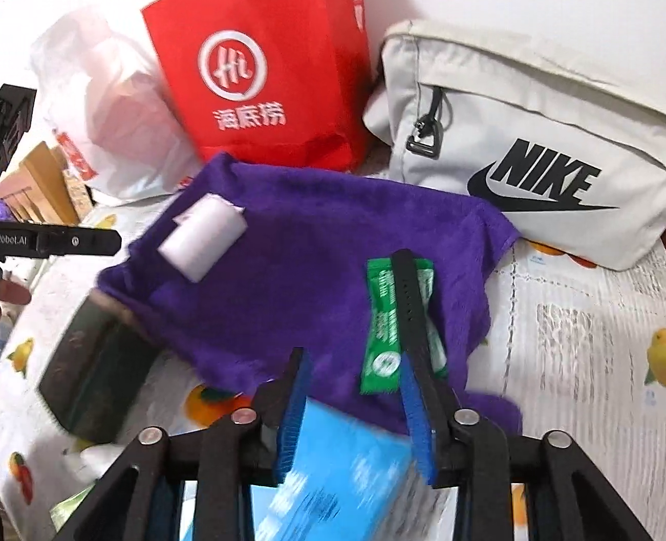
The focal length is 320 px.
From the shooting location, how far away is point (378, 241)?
11.15 inches

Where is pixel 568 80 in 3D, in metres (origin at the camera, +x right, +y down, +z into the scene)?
(0.188, -0.158, 0.168)

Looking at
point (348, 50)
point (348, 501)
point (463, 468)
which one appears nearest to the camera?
point (463, 468)

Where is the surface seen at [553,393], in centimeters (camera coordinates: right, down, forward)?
(15.9, 9.0, 17.5)

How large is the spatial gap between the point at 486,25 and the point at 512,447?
40.2 centimetres

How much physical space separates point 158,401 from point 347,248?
0.717ft

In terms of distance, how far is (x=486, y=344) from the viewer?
0.691ft

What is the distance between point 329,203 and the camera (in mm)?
322

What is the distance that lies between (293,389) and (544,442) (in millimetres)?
73

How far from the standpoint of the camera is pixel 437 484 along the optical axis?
0.06 metres

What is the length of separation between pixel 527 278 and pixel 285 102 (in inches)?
11.48

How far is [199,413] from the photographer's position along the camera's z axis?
21.4 cm

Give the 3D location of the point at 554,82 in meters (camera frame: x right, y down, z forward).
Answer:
(0.176, -0.156, 0.174)

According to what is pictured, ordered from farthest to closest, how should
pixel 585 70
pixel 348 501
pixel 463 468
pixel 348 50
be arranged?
1. pixel 348 50
2. pixel 585 70
3. pixel 348 501
4. pixel 463 468

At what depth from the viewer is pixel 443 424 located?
0.232 ft

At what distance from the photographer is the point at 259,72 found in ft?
0.89

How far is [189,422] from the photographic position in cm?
21.0

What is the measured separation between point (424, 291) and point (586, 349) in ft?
0.49

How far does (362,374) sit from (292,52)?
11.25 inches

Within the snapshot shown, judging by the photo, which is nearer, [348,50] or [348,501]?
[348,501]

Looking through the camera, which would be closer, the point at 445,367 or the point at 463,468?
the point at 463,468

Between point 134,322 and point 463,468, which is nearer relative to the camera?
point 463,468

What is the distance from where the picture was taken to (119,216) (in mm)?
416
